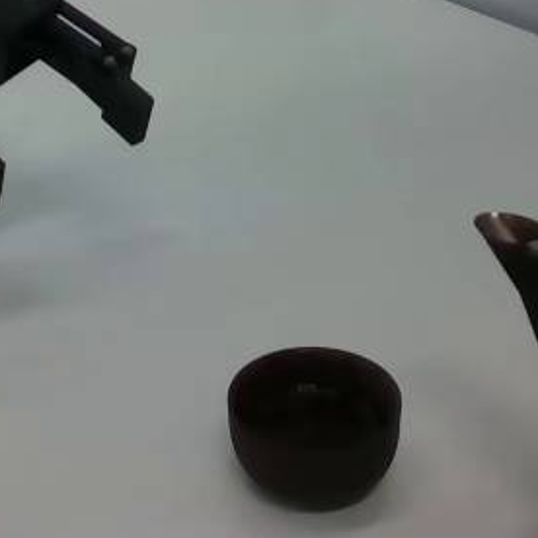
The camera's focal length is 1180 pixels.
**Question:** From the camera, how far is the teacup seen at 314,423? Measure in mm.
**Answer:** Around 364 millimeters.

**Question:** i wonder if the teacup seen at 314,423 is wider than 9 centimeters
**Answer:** Nope

